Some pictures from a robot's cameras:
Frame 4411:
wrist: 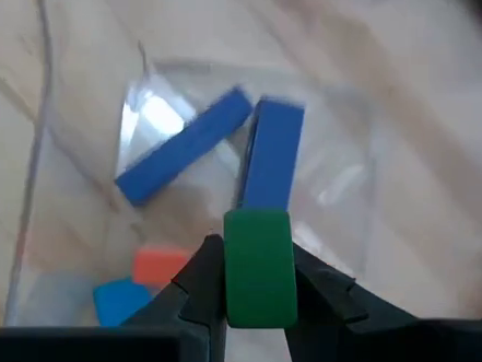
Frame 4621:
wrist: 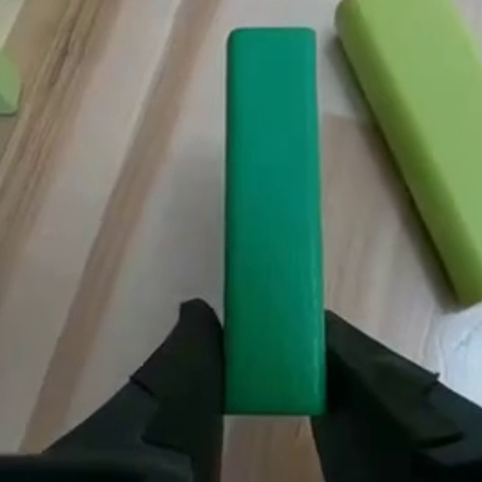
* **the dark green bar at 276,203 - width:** 0.6 inches
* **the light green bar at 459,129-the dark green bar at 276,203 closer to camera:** the dark green bar
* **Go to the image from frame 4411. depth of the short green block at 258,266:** 3.1 inches
